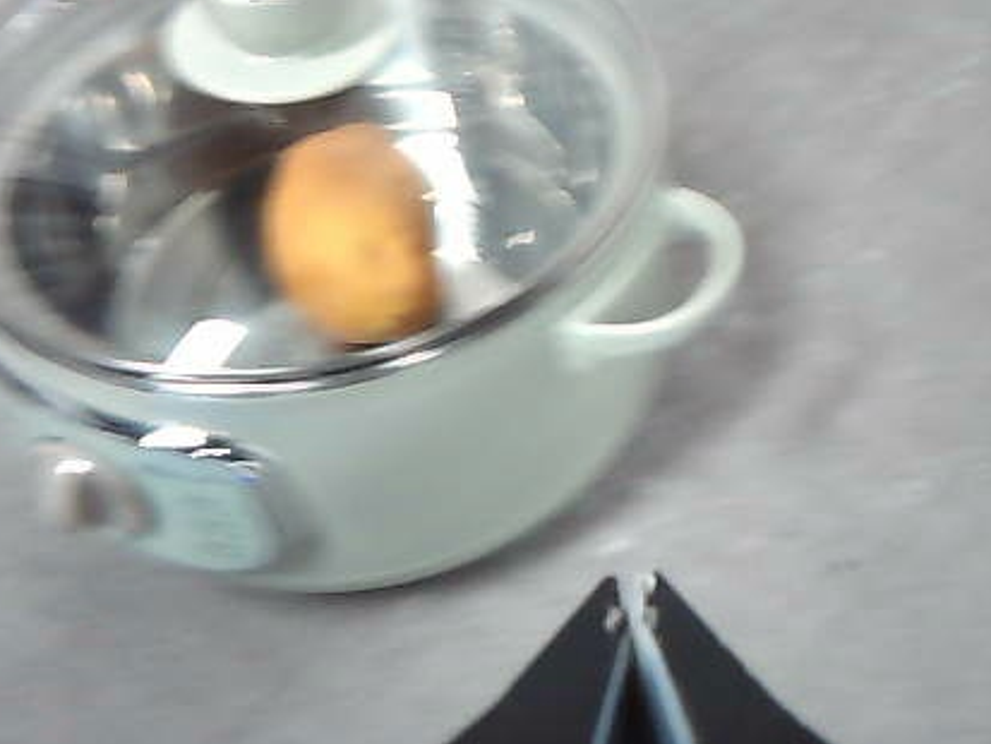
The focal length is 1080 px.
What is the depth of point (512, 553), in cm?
42.1
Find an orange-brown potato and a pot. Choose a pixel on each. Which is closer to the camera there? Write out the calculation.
Orange-brown potato: pixel (353, 234), depth ≈ 38.4 cm
Pot: pixel (399, 433), depth ≈ 32.1 cm
Comparison: 32.1 < 38.4
Closer: pot
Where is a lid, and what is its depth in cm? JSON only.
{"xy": [495, 85], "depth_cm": 44.1}
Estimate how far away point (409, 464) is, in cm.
33.2
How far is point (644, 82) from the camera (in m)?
0.374
